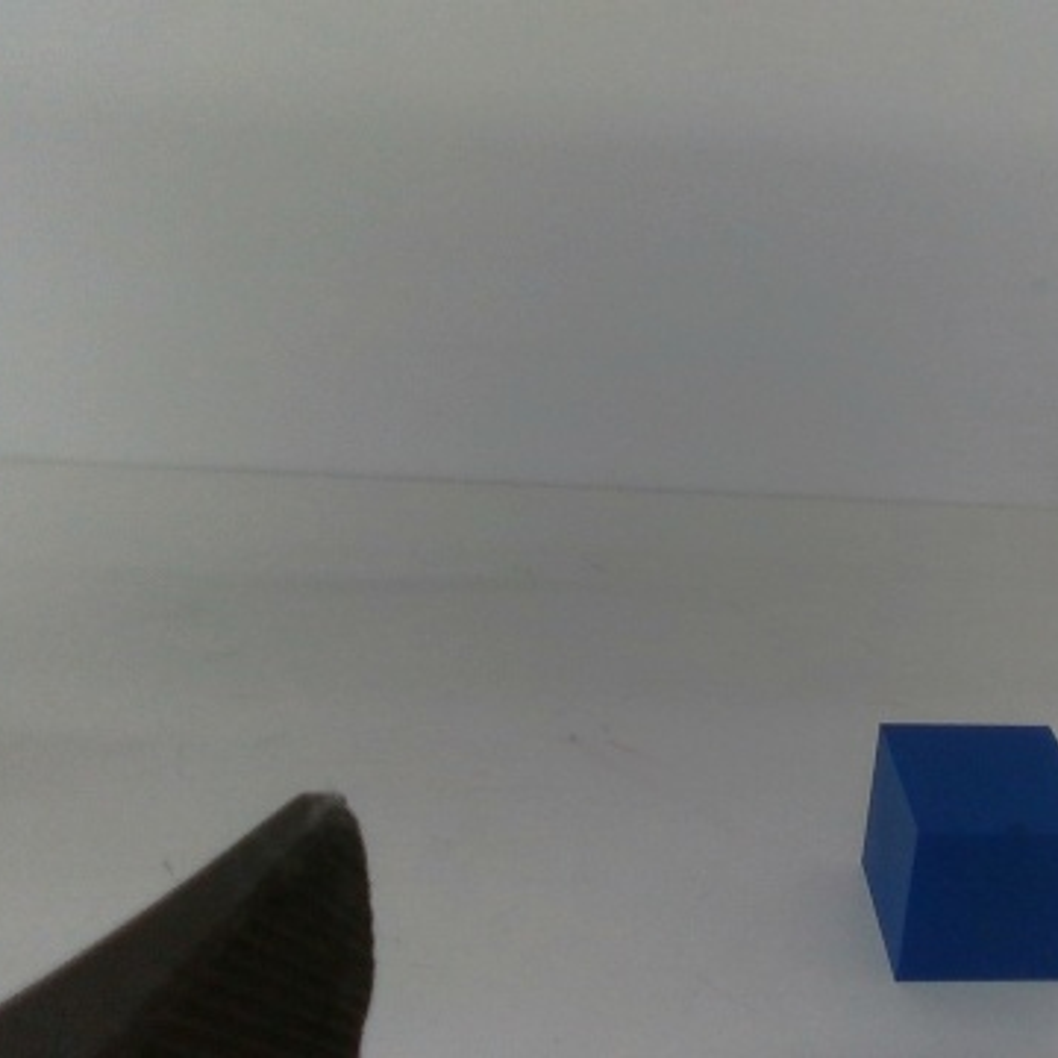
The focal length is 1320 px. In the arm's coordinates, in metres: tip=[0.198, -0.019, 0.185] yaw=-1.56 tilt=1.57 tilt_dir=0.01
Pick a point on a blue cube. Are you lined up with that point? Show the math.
Blue cube: at (980, 856)
Where the gripper would land, going straight down: below the image
Offset right in the image ≈ 0.069 m
Offset up in the image ≈ 0.186 m
Image right, in the arm's axes = (cos(yaw), sin(yaw)) = (cos(-1.56), sin(-1.56)) = (0.011, -1.000)
Image up, in the arm's axes = (-sin(yaw), cos(yaw)) = (1.000, 0.011)
Move = offset right × image right + offset up × image up = 0.069 × (0.011, -1.000) + 0.186 × (1.000, 0.011) = (0.187, -0.067) m
Target = tip + move = (0.198, -0.019) + (0.187, -0.067) = (0.385, -0.086) m
Length of the move = √(0.187² + (-0.067)²) = 0.199 m
Lined up (within 0.02 m)? 0.199 ≥ 0.02, so no
